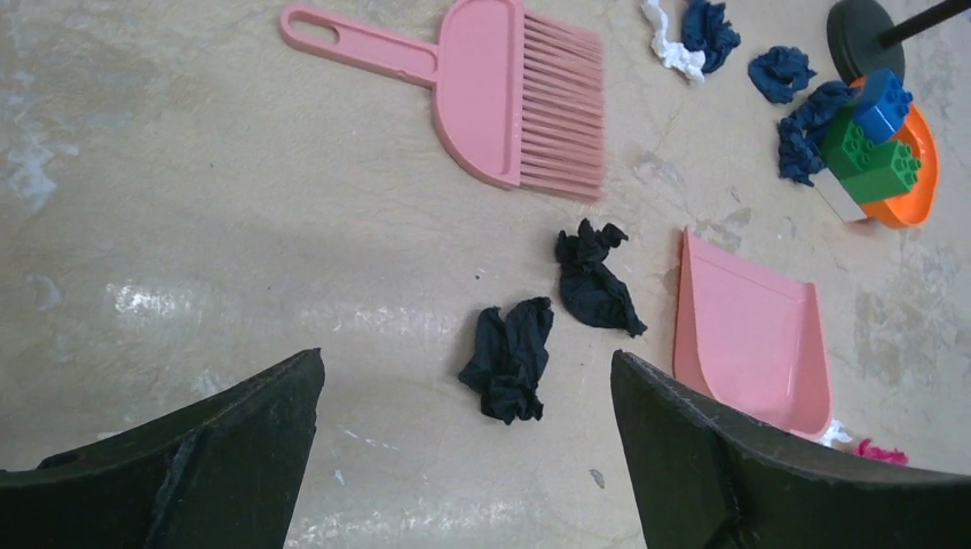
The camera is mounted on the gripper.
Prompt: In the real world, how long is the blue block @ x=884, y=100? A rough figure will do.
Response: 5 centimetres.

